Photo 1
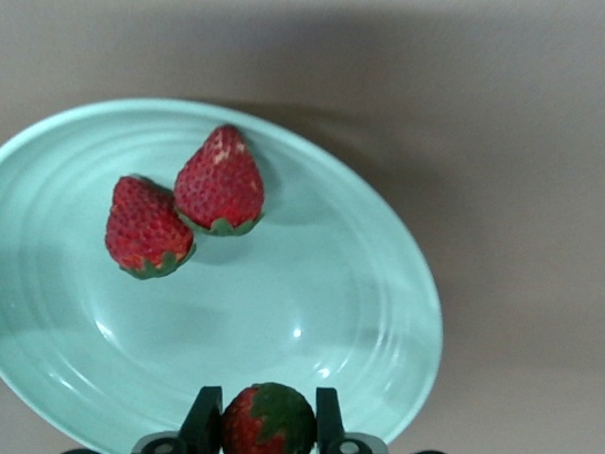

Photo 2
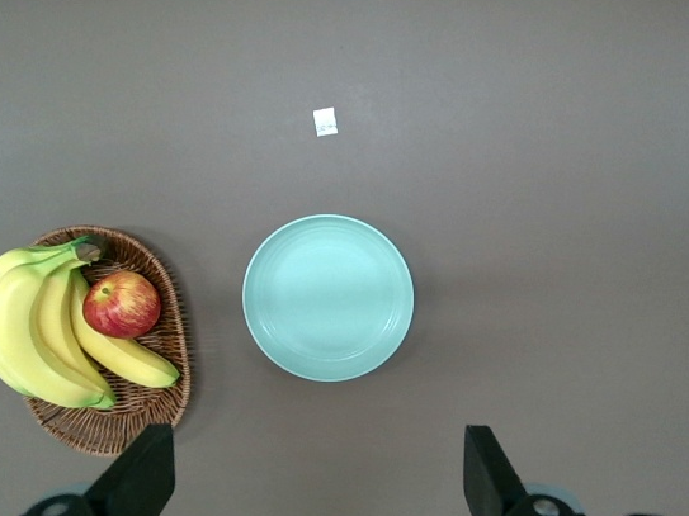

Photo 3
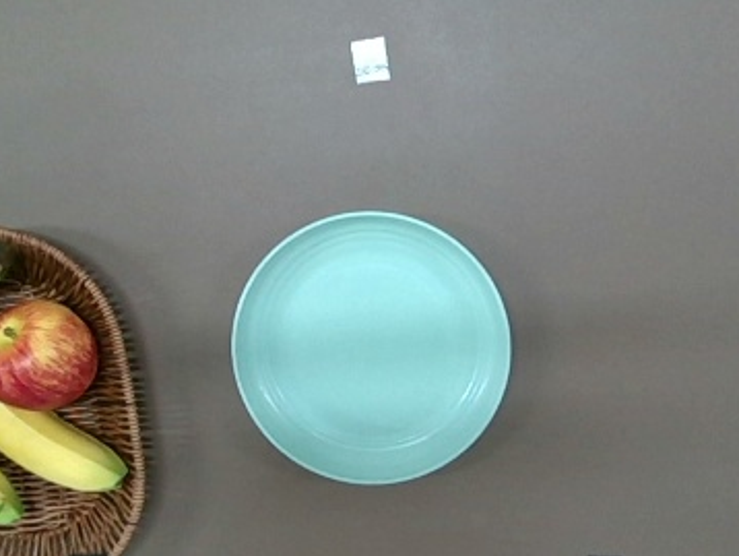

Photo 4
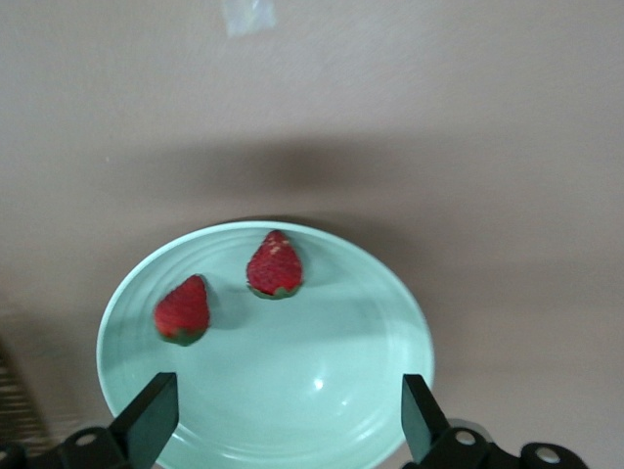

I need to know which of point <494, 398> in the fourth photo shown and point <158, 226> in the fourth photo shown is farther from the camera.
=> Point <494, 398> in the fourth photo shown is further away.
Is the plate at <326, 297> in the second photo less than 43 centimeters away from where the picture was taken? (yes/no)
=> No.
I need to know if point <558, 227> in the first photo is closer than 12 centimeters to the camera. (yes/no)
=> No.
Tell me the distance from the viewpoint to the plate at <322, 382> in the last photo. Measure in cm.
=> The depth is 25.2 centimeters.
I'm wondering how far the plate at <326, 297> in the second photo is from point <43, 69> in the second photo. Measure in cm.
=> I get 42.1 centimeters.
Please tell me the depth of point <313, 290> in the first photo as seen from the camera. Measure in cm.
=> Maybe 18.9 centimeters.
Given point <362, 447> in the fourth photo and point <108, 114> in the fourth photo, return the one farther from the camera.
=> Point <362, 447> in the fourth photo, it's more distant.
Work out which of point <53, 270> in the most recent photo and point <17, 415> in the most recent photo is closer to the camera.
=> The closer one is point <53, 270> in the most recent photo.
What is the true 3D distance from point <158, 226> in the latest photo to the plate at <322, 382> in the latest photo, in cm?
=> Roughly 14.4 centimeters.
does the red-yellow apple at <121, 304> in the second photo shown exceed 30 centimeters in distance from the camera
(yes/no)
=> Yes.
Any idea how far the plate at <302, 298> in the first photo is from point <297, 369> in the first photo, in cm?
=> About 4.0 centimeters apart.
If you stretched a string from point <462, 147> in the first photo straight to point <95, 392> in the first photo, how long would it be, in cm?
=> Just about 20.6 centimeters.
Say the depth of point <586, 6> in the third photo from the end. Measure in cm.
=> Roughly 53.5 centimeters from the viewpoint.
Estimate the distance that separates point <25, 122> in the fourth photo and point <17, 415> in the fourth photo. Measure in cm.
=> Estimated: 20.5 centimeters.
